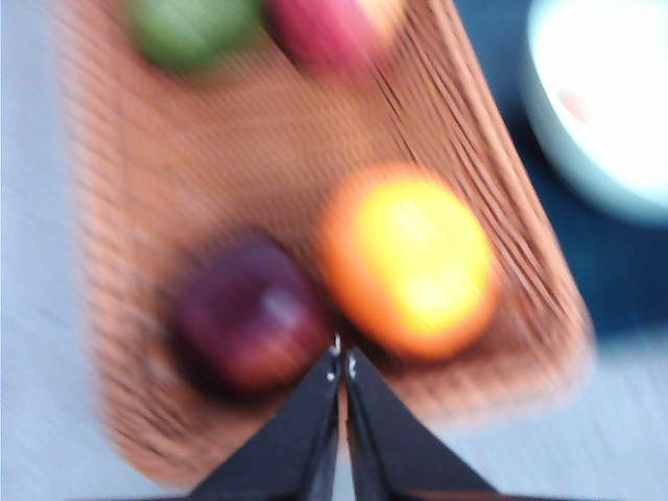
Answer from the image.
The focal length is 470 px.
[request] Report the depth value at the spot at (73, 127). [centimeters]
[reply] 28.2
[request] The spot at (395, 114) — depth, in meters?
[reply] 0.294
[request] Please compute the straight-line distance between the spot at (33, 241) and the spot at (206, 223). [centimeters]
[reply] 9.2
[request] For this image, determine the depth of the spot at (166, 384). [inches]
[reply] 7.5
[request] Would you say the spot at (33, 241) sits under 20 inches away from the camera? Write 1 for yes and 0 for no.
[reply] 1
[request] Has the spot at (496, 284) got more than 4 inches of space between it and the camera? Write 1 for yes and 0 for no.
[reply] 1
